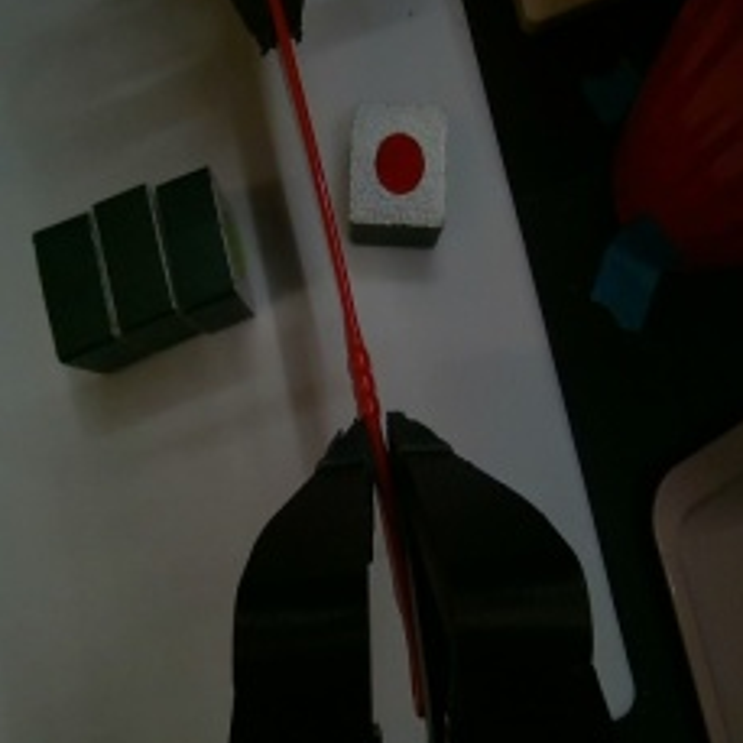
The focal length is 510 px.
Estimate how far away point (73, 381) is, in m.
0.19
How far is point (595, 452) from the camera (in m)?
0.19
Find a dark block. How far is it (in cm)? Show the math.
Pixel: (196, 228)
Edges: (166, 259), (233, 244)
Apparent size = √((233 − 166)² + (259 − 244)²) = 69 px
Real size ≈ 2.1 cm
Depth = focal length × real size / apparent size = 510 × 2.1 / 69 = 15.5 cm
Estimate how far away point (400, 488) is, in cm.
11.3
